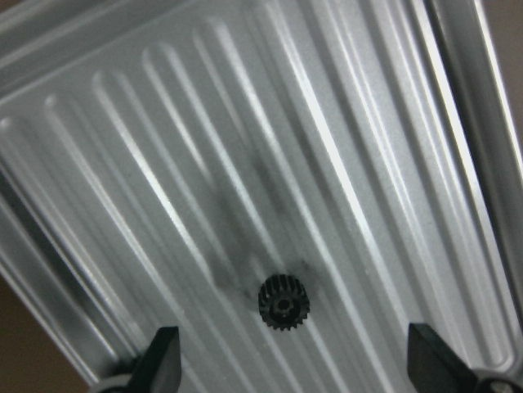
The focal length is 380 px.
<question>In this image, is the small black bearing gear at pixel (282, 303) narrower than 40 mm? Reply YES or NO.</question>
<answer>YES</answer>
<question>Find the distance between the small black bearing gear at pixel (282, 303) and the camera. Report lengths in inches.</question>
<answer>Roughly 7 in.</answer>
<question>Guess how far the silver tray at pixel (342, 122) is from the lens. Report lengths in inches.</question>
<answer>Maybe 6 in.</answer>
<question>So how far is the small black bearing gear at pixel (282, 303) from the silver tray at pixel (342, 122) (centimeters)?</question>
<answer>8 cm or so.</answer>
